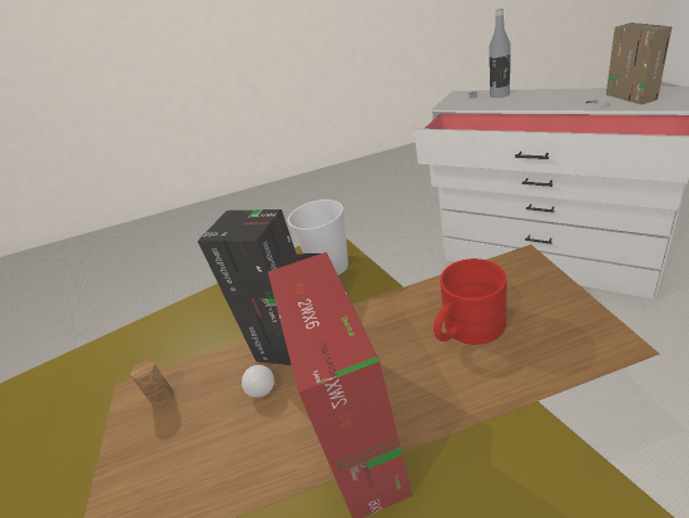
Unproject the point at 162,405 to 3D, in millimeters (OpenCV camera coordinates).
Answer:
(-238, 191, 589)

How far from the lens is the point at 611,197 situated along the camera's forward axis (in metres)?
1.488

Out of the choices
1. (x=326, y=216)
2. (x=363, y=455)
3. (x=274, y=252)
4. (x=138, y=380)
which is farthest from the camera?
(x=326, y=216)

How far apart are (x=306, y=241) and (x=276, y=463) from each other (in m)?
0.324

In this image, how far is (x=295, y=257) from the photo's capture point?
55.8 cm

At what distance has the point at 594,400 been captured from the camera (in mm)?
1417

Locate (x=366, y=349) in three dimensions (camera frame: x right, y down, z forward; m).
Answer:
(0.016, 0.066, 0.326)

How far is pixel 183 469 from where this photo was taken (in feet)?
1.663

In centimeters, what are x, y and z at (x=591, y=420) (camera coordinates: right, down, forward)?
(78.2, 51.1, 136.5)

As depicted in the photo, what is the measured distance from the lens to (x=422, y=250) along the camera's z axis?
2.292m

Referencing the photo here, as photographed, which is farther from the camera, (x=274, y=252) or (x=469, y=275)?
(x=469, y=275)

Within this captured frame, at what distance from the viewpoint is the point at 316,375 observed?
1.037 ft

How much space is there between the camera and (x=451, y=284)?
59.1 cm

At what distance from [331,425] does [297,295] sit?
0.116m

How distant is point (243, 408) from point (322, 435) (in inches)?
9.83

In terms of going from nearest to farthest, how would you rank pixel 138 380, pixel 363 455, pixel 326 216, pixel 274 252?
1. pixel 363 455
2. pixel 274 252
3. pixel 138 380
4. pixel 326 216

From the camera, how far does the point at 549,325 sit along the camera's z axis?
21.98 inches

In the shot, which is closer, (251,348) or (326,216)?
(251,348)

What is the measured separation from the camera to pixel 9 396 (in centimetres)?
67.1

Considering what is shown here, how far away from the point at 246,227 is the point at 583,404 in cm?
137.3

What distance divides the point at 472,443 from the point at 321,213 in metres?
0.435

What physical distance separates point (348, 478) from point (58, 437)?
42.9 cm

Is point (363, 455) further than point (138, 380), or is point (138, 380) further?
point (138, 380)
